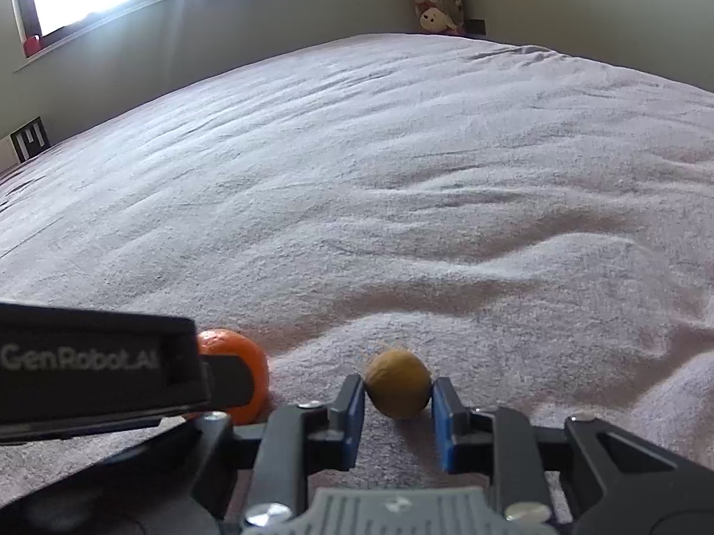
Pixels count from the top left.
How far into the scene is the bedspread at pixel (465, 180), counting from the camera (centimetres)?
32.6 centimetres, roughly.

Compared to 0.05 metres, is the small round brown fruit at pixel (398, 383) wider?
Nope

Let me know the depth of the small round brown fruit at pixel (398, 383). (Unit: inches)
Estimated at 5.4 inches.

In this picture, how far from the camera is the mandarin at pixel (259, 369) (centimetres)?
Looks like 17.8 centimetres.

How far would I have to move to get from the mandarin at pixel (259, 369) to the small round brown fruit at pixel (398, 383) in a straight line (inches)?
Just about 2.8 inches.

